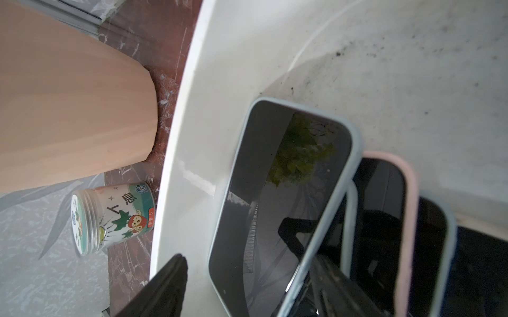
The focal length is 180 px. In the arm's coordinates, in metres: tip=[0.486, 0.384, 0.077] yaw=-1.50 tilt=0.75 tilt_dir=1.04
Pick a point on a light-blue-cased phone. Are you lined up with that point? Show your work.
Light-blue-cased phone: at (280, 191)
Where the gripper would land if lowered straight down: (269, 244)
Error right in the image ≈ 0.006 m
Error up in the image ≈ 0.032 m
Image right, in the arm's axes = (cos(yaw), sin(yaw)) = (cos(-1.50), sin(-1.50)) = (0.071, -0.997)
Image up, in the arm's axes = (-sin(yaw), cos(yaw)) = (0.997, 0.071)
Move = error right × image right + error up × image up = 0.006 × (0.071, -0.997) + 0.032 × (0.997, 0.071) = (0.032, -0.004) m
New position = tip + move = (0.486, 0.384) + (0.032, -0.004) = (0.518, 0.380) m
Distance to move = √(0.032² + (-0.004)²) = 0.032 m
Lined up (within 0.02 m)? 0.032 ≥ 0.02, so no
